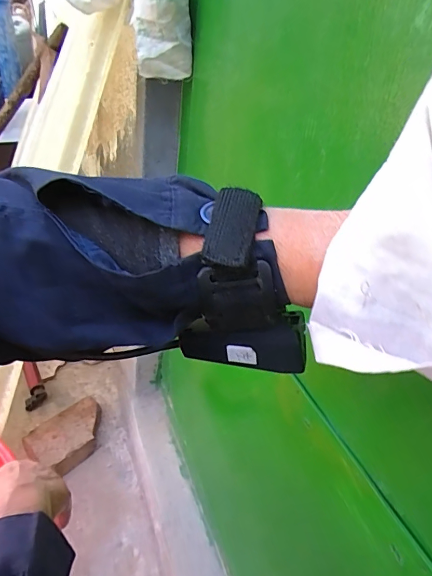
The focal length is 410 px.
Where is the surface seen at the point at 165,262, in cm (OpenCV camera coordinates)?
(-2.4, -1.2, 19.3)

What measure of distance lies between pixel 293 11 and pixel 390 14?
0.144 m

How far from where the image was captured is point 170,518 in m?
0.731

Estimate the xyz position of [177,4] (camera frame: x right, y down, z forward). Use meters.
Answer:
(-0.046, -0.347, 0.478)

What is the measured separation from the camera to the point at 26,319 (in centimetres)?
19.6

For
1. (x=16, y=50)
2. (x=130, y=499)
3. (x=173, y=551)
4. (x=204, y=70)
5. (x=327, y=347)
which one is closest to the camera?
(x=327, y=347)

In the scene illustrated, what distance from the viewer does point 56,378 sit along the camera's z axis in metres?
1.070

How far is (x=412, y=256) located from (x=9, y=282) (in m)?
0.172

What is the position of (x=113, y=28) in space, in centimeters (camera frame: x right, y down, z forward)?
(-13.3, -33.9, 51.2)

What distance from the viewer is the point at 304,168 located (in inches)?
14.04

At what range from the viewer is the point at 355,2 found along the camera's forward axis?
0.276m

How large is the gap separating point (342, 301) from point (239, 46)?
1.293ft

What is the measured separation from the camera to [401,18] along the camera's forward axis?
0.243m

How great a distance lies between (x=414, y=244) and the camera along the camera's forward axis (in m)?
0.145

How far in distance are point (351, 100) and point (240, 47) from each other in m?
0.222

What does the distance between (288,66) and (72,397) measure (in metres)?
0.913

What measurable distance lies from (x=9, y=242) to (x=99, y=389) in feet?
2.994

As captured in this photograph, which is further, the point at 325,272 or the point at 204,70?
the point at 204,70

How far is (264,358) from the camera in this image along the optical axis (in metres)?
0.234

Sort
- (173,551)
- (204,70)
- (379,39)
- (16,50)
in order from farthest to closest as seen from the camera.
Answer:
(16,50) → (173,551) → (204,70) → (379,39)

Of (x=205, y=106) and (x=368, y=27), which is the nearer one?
(x=368, y=27)

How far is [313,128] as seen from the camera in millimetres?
335

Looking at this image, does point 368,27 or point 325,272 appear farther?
point 368,27
